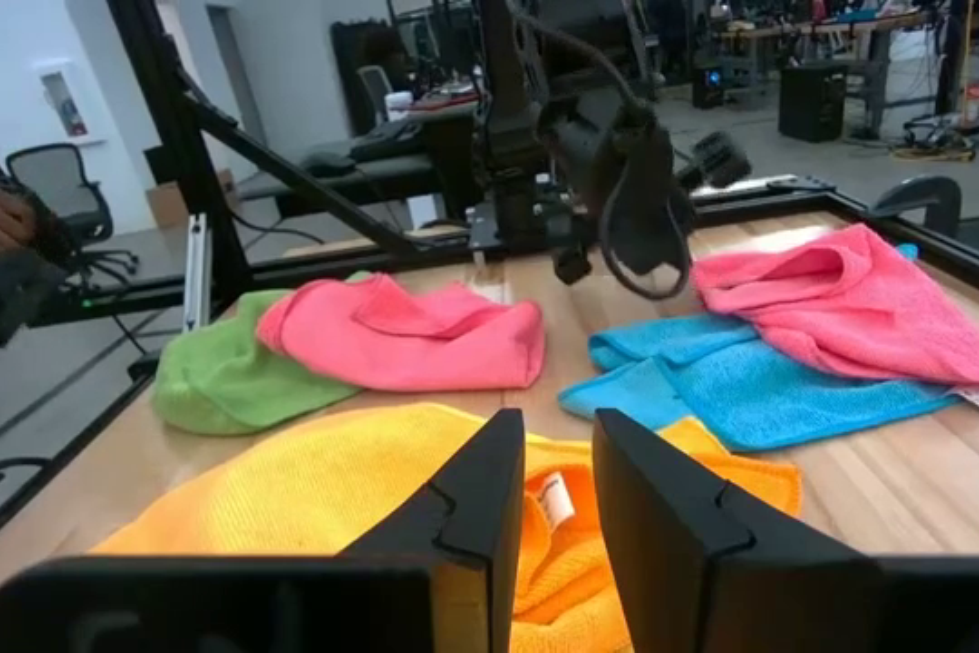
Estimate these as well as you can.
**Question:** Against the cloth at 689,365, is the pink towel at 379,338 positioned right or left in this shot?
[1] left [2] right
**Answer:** 1

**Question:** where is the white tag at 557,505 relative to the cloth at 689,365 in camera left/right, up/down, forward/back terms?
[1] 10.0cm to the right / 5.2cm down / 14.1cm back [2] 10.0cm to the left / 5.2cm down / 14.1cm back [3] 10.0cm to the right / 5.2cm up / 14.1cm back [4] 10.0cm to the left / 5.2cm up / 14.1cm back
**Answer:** 2

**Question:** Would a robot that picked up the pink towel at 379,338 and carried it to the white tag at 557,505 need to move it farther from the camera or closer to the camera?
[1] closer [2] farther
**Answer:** 1

